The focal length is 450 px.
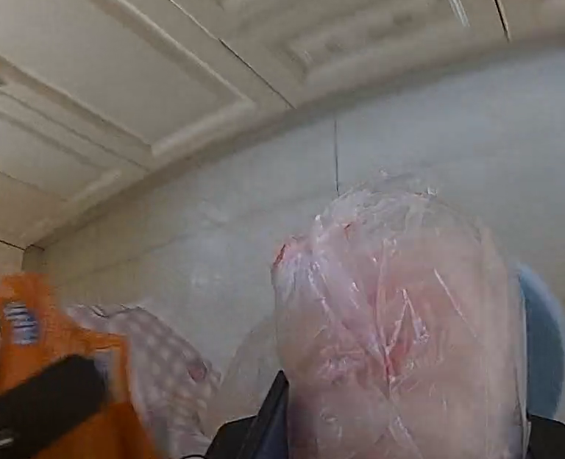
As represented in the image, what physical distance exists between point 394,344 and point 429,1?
64.3 centimetres

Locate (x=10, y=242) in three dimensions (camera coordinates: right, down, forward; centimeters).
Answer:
(-101.9, 2.1, 146.2)

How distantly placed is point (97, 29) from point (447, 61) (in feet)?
1.945

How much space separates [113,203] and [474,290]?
1.305m

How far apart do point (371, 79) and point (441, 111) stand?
0.456 ft

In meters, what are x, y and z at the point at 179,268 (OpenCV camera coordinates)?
(-0.243, 0.085, 1.041)

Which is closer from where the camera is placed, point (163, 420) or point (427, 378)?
point (427, 378)

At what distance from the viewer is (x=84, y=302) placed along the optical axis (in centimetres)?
127.1

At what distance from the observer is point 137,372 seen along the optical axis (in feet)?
1.614

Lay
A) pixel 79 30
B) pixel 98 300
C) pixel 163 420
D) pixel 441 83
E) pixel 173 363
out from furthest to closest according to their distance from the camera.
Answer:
pixel 98 300 → pixel 441 83 → pixel 79 30 → pixel 173 363 → pixel 163 420

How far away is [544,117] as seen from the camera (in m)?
0.648

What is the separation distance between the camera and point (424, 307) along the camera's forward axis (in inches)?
3.50

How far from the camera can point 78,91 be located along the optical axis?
2.551 ft

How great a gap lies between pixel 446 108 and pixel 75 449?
0.791 meters

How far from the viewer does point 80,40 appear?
25.78 inches

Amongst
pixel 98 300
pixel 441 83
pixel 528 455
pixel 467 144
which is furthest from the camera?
pixel 98 300

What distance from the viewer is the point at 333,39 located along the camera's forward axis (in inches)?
26.81

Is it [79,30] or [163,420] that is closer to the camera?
[163,420]

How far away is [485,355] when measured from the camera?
0.083m

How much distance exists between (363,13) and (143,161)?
61.7cm

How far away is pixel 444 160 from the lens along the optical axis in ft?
2.403

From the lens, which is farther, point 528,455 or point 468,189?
point 468,189

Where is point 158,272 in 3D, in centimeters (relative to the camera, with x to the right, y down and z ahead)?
(-30.7, 9.8, 108.5)
